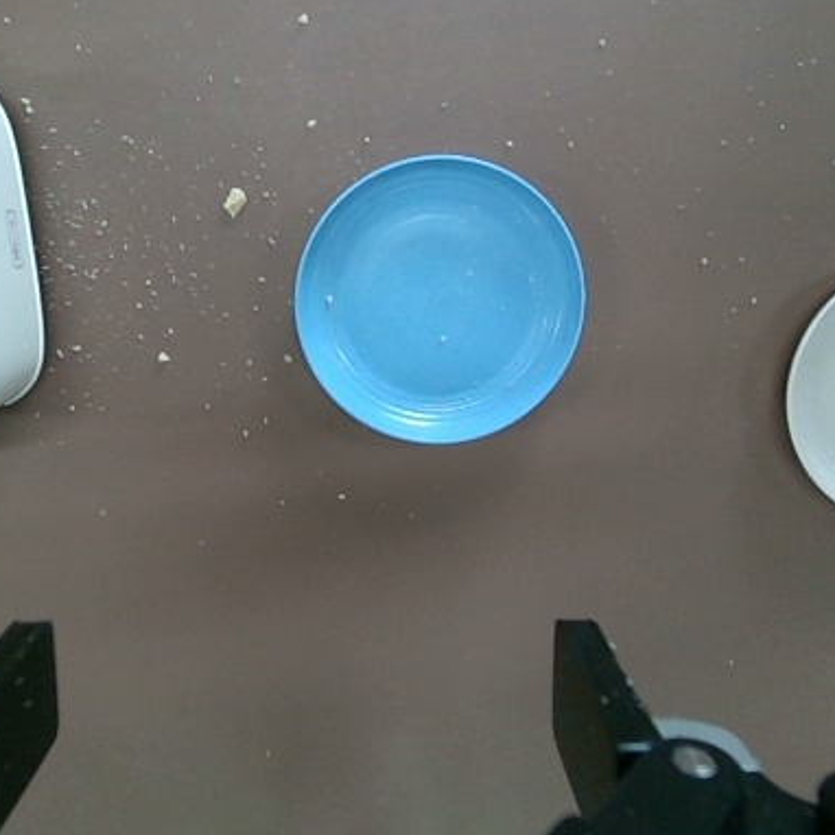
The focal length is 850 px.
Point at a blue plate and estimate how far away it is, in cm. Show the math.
Position in the image: (438, 278)
Edge pixels: (296, 299), (584, 299)
Size in pixels = 584 - 296 = 288 px
True size ≈ 19.7 cm
Distance from the camera = focal length · true size / size in pixels = 850 · 19.7 / 288 = 58.1 cm
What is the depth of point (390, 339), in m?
0.597
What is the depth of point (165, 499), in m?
0.620
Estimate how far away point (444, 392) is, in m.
0.602
